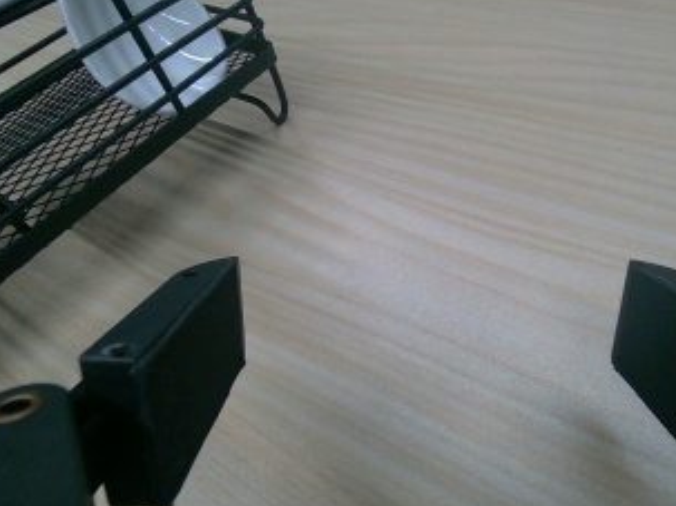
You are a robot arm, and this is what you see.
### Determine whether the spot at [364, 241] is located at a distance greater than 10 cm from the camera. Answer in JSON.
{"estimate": true}

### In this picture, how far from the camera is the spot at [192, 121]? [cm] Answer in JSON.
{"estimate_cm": 17.2}

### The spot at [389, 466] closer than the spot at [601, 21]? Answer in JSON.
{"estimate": true}

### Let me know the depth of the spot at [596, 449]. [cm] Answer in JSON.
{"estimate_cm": 10.2}

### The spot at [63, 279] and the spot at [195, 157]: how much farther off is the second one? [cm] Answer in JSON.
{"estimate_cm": 2.8}

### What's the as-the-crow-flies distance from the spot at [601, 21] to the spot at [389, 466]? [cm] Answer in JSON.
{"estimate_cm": 20.3}

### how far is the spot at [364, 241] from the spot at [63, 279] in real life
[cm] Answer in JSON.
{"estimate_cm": 10.1}

